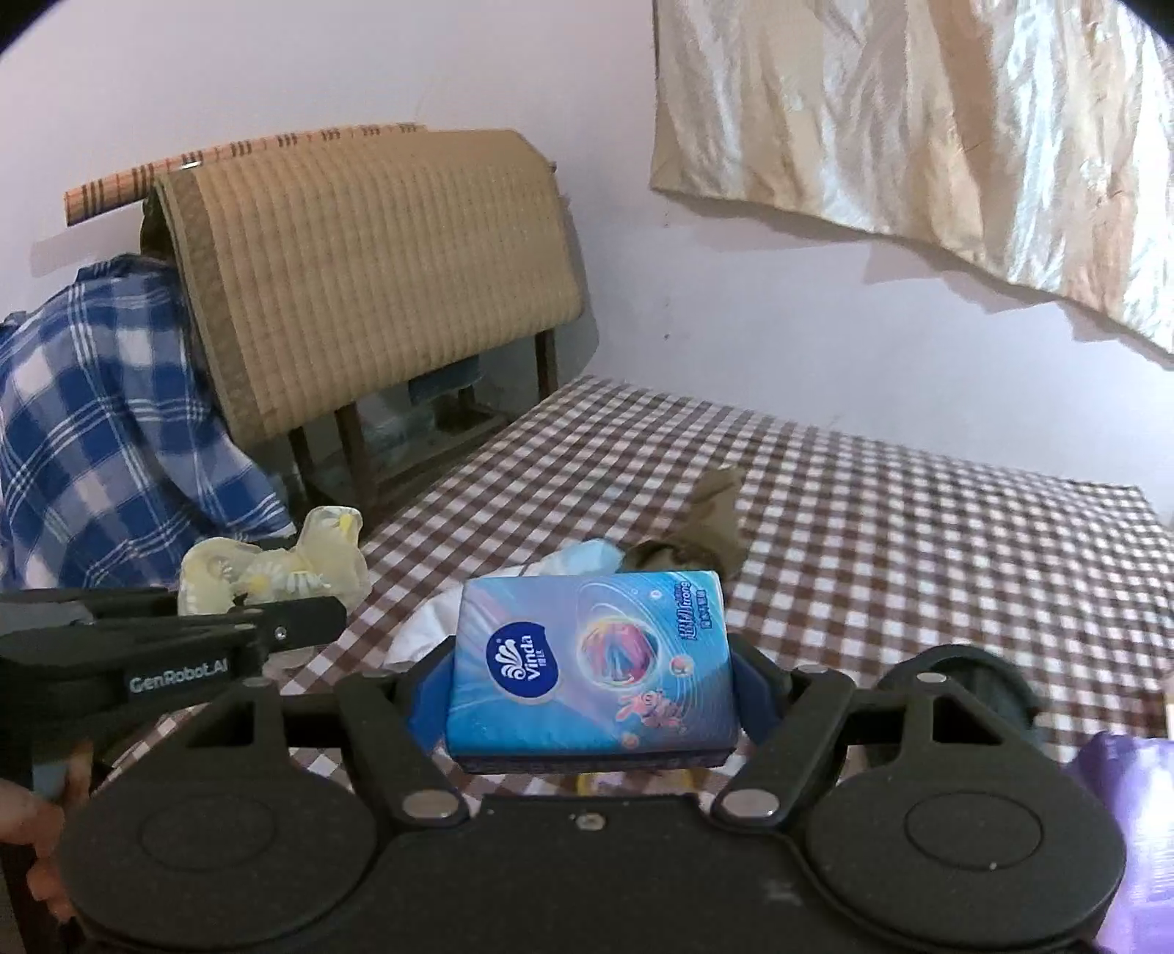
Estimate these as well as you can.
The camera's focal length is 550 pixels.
Camera distance of the blue tissue pack? Answer in a sentence.
In this image, the depth of the blue tissue pack is roughly 0.101 m.

Which would the camera see as farther away: the white cloth at (593, 558) or the wrinkled shiny beige sheet at (947, 133)? Answer in a sentence.
Between the white cloth at (593, 558) and the wrinkled shiny beige sheet at (947, 133), the more distant from the lens is the wrinkled shiny beige sheet.

Distance between the blue tissue pack at (572, 674) and the wrinkled shiny beige sheet at (947, 133) please
Answer in a sentence.
The direct distance between the blue tissue pack at (572, 674) and the wrinkled shiny beige sheet at (947, 133) works out to 1.057 m.

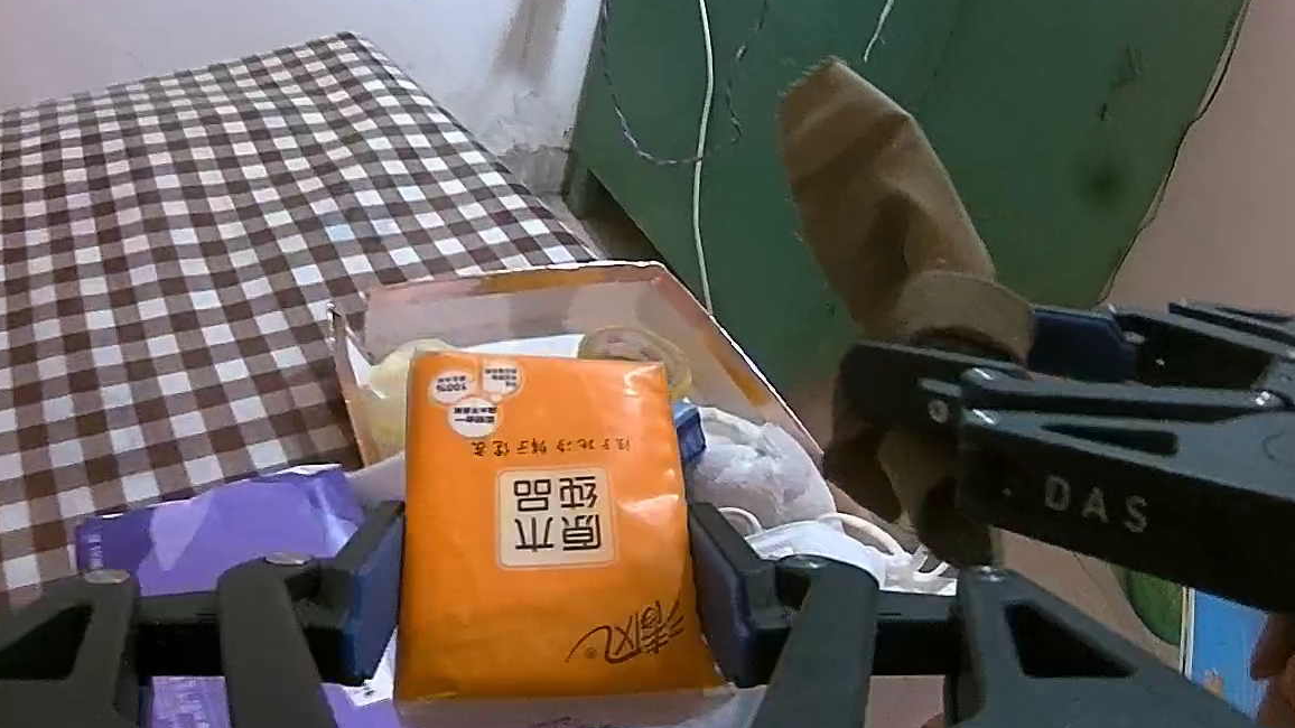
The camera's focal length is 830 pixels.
Camera distance of the orange tissue pack? Answer in a sentence.
In this image, the depth of the orange tissue pack is roughly 0.122 m.

Distance between the orange tissue pack at (548, 579) and the purple packet at (174, 543) please
Answer in a sentence.
The direct distance between the orange tissue pack at (548, 579) and the purple packet at (174, 543) works out to 0.118 m.

